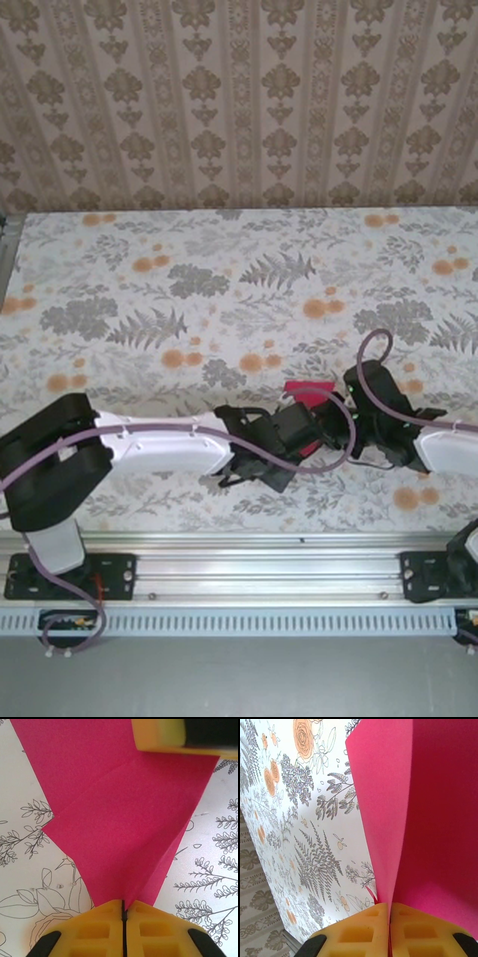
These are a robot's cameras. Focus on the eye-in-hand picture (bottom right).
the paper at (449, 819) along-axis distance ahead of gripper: 14 millimeters
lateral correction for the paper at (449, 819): right
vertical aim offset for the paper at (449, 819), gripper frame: 42 millimeters up
